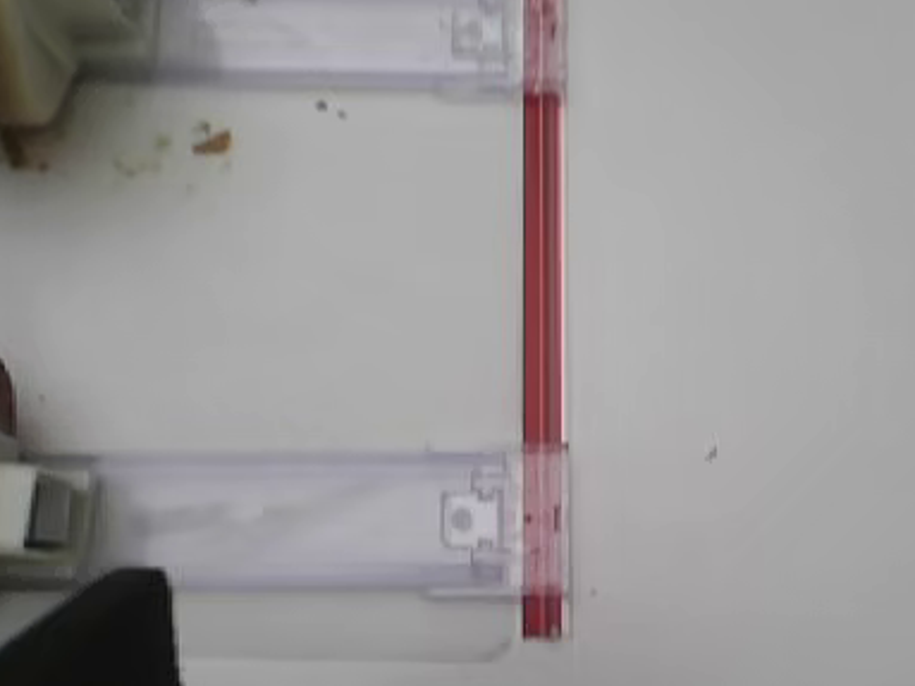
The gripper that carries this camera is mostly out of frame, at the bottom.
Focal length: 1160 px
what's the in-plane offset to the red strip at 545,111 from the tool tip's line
I'd say 0.7cm to the left and 1.4cm up.
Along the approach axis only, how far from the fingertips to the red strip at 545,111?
Roughly 22.9cm.
